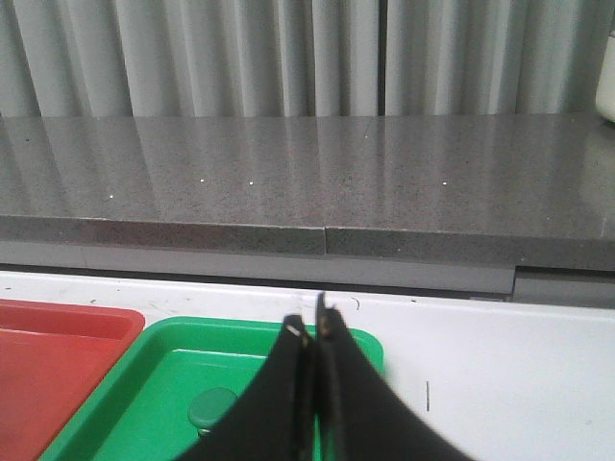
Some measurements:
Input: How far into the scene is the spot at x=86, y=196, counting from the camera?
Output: Roughly 737 mm.
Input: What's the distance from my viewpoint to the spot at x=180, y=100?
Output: Roughly 1182 mm from the viewpoint.
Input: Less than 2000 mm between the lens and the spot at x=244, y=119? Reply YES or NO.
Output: YES.
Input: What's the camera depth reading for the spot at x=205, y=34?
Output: It's roughly 1039 mm from the lens.
